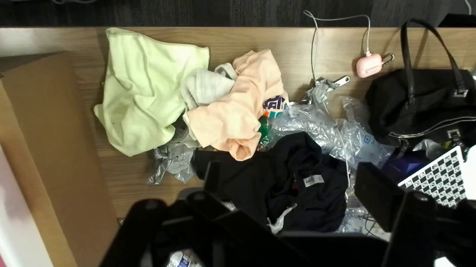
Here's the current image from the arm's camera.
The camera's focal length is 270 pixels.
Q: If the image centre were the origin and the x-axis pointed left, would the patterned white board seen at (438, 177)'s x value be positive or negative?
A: negative
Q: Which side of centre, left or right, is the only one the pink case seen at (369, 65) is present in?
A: right
